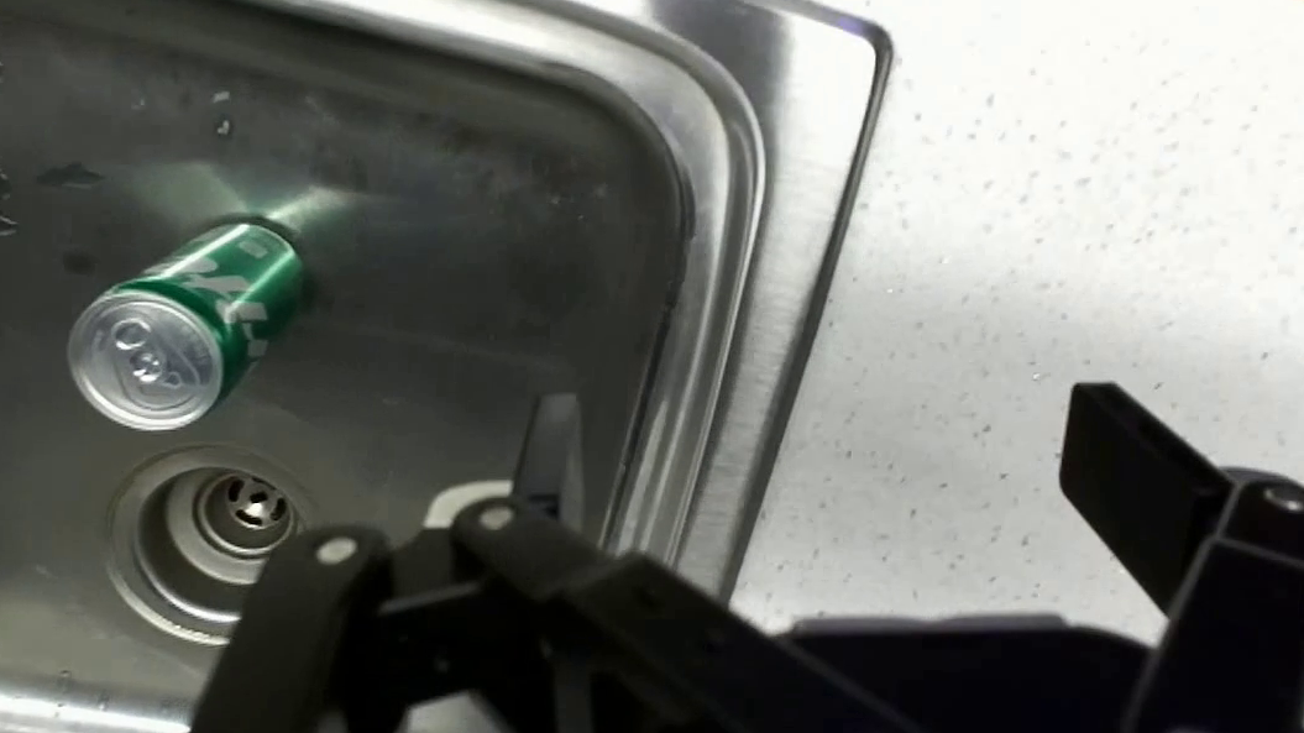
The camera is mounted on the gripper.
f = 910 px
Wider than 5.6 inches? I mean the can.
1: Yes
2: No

2

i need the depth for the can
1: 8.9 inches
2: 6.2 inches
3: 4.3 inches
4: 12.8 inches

4

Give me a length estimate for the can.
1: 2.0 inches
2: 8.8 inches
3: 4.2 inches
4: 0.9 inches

3

